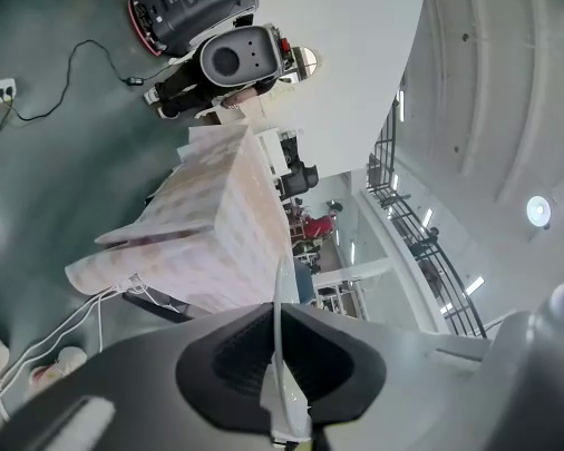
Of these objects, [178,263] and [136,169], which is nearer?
[178,263]

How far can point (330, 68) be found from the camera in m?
1.50

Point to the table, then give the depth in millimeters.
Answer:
[216, 221], 247 millimeters

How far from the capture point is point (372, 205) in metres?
3.98

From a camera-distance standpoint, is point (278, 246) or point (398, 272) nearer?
point (278, 246)

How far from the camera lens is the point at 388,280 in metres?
3.25

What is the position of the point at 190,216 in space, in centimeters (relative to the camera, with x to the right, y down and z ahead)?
(-16.3, -1.6, 27.7)

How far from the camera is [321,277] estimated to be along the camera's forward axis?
3175 millimetres

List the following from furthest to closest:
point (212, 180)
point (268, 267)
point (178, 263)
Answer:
point (268, 267) > point (212, 180) > point (178, 263)

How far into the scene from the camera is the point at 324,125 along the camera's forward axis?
203.4 centimetres

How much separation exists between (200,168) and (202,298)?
0.42 metres

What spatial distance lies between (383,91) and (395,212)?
333.8cm

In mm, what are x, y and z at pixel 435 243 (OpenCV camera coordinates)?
(3537, 427, 3133)

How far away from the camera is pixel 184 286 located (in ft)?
1.26

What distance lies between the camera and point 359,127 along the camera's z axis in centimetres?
206.3

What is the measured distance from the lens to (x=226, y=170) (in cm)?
36.5

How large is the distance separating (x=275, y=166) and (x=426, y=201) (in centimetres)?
566.1

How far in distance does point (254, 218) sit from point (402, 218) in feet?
15.37
